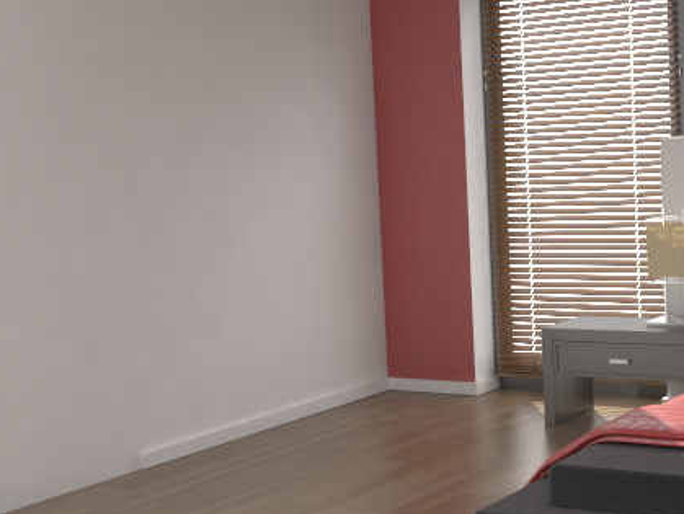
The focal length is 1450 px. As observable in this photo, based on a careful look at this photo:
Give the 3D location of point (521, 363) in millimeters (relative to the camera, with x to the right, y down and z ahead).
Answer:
(874, 520, 7131)

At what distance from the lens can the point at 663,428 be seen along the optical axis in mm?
4425

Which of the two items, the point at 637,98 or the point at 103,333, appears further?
the point at 637,98

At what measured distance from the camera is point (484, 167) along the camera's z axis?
7144mm

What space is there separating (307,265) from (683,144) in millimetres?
1759

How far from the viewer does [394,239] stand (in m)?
7.26

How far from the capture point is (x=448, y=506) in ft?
16.4

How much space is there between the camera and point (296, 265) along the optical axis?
21.9ft

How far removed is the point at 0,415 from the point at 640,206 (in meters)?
3.18

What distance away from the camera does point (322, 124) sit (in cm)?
686

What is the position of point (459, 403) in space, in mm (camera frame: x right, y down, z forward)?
(552, 695, 6873)

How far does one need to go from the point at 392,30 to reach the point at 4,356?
9.41ft

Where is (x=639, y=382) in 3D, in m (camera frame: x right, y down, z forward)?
(1.37, 0.58, 6.79)

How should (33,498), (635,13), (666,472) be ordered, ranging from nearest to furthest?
1. (666,472)
2. (33,498)
3. (635,13)

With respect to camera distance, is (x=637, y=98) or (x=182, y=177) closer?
(x=182, y=177)

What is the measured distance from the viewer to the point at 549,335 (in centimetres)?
624

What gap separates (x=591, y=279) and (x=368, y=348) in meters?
1.14

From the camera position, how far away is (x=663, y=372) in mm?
5982

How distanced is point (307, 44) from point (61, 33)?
163 centimetres

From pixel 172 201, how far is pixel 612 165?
212 cm

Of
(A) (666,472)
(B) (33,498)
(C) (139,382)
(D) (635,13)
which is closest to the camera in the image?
(A) (666,472)

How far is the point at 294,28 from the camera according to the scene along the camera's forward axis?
263 inches
